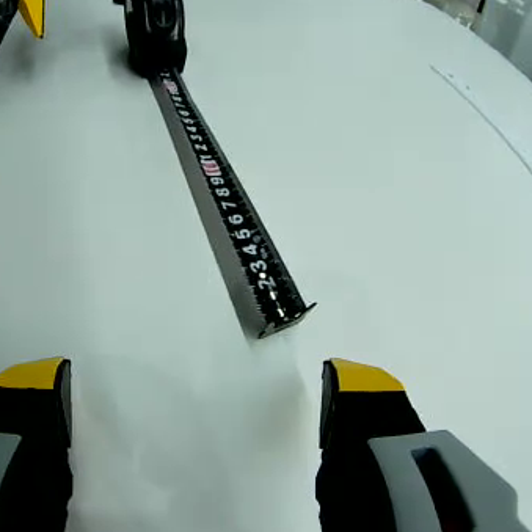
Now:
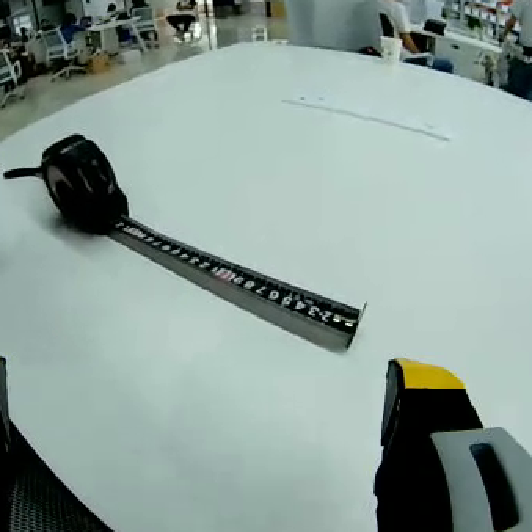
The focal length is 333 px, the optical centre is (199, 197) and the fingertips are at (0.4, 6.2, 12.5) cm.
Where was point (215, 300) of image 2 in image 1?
[185, 189]
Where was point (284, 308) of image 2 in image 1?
[233, 240]
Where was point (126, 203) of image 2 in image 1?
[184, 59]
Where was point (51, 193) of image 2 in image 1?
[125, 22]
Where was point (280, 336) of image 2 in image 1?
[209, 269]
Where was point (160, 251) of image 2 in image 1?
[176, 114]
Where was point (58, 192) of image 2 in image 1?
[128, 21]
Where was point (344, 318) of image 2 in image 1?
[280, 303]
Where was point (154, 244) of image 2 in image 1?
[177, 104]
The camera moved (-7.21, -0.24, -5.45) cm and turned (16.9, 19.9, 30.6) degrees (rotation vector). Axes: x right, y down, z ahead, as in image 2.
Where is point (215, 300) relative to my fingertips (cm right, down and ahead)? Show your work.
In image 1: (185, 189)
Lens distortion: small
With the camera's turn undone = (185, 189) rotated by (-16.9, -19.9, -30.6) degrees = (90, 332)
Shift in x = 90 - 215 = -125 px
Pixels from centre = 90 - 199 = -109 px
Depth = (focal length × move right - pixels from centre × move ahead) / shift = (333 × (-7.21) - (-109) × (-5.45)) / (-125) = (-2400.93 - 594.05) / (-125) = -2994.98 / (-125) = 24.0 cm
Right of the camera ≈ 1.2 cm
Down from the camera ≈ 7.6 cm
From the fingertips = (right, down, depth) - fingertips = (1.2, 7.6, 24.0) - (0.4, 6.2, 12.5) = (0.8, 1.4, 11.5) cm
Between the fingers? no
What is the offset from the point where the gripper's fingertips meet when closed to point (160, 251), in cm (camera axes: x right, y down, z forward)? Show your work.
In image 1: (176, 114)
Lens distortion: small
With the camera's turn undone = (176, 114) rotated by (-16.9, -19.9, -30.6) degrees = (42, 264)
Shift in x = 42 - 160 = -118 px
Pixels from centre = 42 - 199 = -157 px
Depth = (focal length × move right - pixels from centre × move ahead) / shift = (333 × (-7.21) - (-157) × (-5.45)) / (-118) = (-2400.93 - 855.65) / (-118) = -3256.58 / (-118) = 27.6 cm
Right of the camera = (x - centre x) × depth / focal length = (160 - 199) × 27.6 / 333 = -3.2 cm
Down from the camera = (y - centre y) × depth / focal length = (251 - 197) × 27.6 / 333 = 4.5 cm
From the fingertips = (right, down, depth) - fingertips = (-3.2, 4.5, 27.6) - (0.4, 6.2, 12.5) = (-3.6, -1.7, 15.1) cm
Between the fingers? no
